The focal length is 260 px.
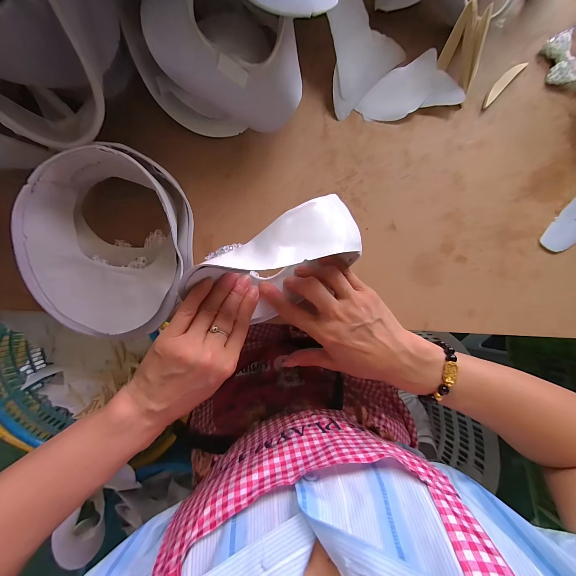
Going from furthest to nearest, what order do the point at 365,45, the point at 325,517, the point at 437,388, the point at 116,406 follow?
the point at 365,45 → the point at 437,388 → the point at 116,406 → the point at 325,517

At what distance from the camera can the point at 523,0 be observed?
313mm

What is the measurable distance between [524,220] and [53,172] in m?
0.46

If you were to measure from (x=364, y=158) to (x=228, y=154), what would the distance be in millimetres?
149

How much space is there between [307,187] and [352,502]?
276 millimetres

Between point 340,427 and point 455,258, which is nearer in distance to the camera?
point 340,427

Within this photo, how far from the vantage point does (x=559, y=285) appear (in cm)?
29.6

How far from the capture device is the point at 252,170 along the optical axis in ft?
0.93

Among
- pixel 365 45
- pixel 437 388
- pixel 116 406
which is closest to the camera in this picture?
pixel 116 406

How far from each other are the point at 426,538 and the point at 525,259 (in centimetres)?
29.4

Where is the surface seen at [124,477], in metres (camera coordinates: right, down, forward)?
(-0.435, 0.504, 0.686)

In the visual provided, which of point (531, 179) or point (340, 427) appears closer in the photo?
point (340, 427)

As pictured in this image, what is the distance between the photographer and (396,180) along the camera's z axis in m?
0.29

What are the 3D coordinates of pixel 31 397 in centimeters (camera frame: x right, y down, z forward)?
(-78.2, 33.5, 78.9)

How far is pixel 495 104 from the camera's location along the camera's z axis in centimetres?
30.1

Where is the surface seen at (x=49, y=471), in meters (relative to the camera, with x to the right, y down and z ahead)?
(-0.172, 0.133, 0.187)

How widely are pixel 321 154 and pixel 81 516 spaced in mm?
1003

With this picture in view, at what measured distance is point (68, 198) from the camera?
223 mm

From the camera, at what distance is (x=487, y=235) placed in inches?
11.58

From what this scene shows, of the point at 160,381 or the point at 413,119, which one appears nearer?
the point at 160,381

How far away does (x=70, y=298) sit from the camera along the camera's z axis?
0.23m

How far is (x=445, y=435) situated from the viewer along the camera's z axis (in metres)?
0.94

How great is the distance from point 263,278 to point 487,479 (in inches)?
40.48
